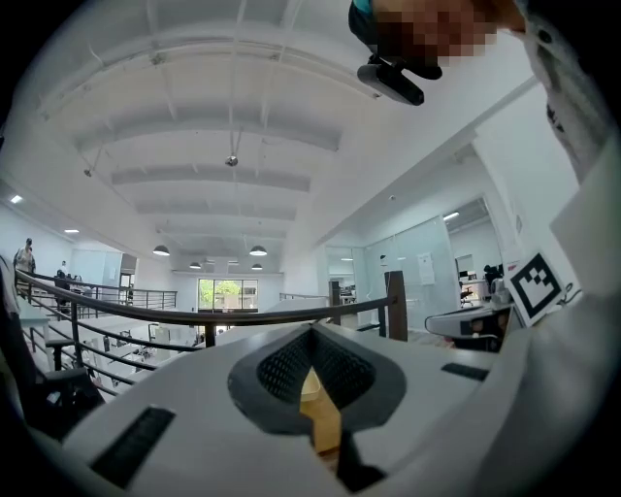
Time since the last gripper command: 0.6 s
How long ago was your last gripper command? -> 0.6 s ago
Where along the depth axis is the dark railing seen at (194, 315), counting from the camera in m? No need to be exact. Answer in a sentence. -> I'd say 0.7 m.
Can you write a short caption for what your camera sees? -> A fisheye view from a gripper over a desk beside a railing in a bright, open indoor workspace.
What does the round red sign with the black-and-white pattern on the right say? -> The sign on the right isn't round or red; it's a square black-and-white marker with a blocky pattern and no words.
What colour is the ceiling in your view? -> The ceiling is white.
